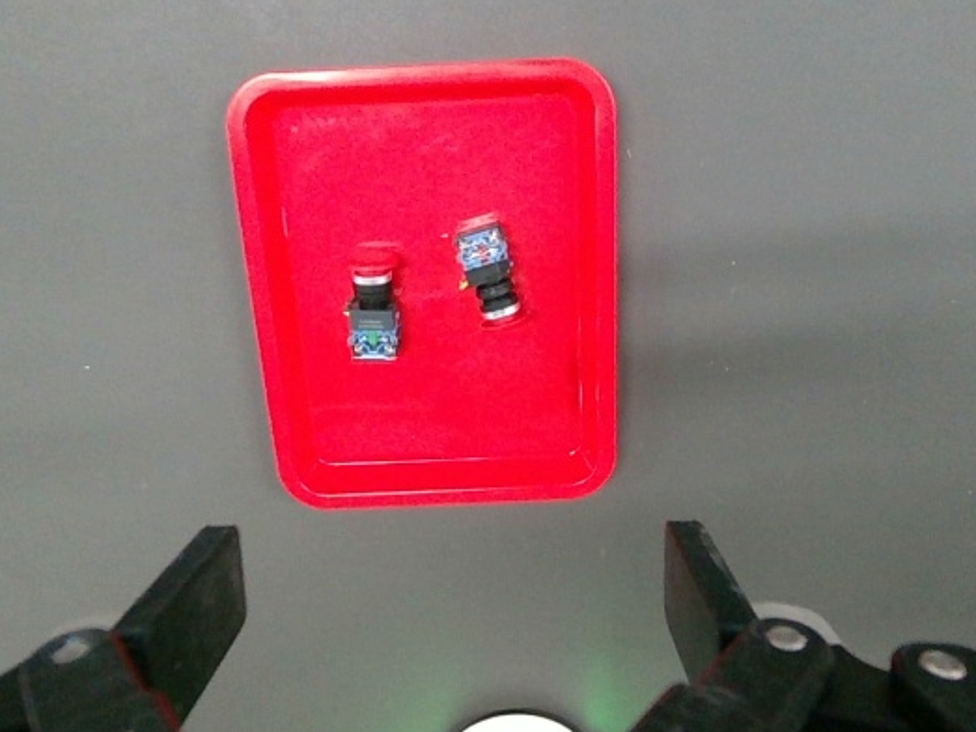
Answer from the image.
### Lateral shift needed to align the end effector with the red tray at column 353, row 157? (in centimeters)
Estimate: 9.7 centimeters to the left.

### Based on the hand-eye camera, up or down to aim at the red tray?
Move the hand up.

### What's the approach distance from the fingertips to the red tray? (in centimeters)
Something like 36.8 centimeters.

